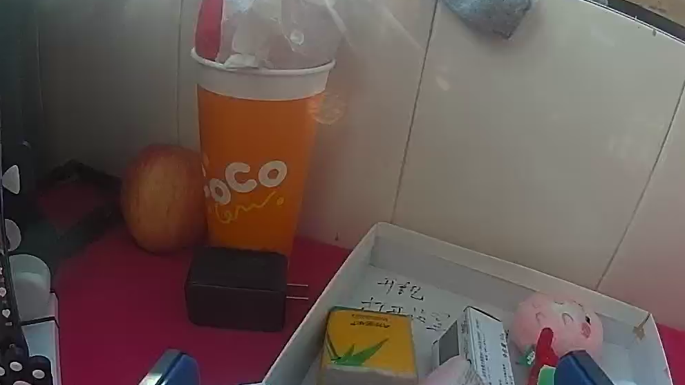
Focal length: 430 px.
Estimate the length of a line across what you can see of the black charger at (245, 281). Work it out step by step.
Physical span: about 5.3 cm
Endpoints: (242, 329), (248, 250)
Span in the image = sqrt((248 - 242)^2 + (329 - 250)^2) = 79 px
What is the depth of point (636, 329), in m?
0.305
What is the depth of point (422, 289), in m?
0.339
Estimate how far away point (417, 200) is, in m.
0.335
